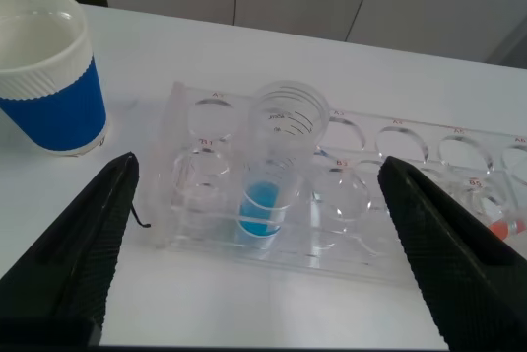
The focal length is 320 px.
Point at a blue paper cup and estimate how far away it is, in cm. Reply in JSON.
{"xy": [32, 73], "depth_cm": 16.8}
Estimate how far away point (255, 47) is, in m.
0.315
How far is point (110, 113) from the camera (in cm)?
26.3
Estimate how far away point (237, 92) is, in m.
0.284
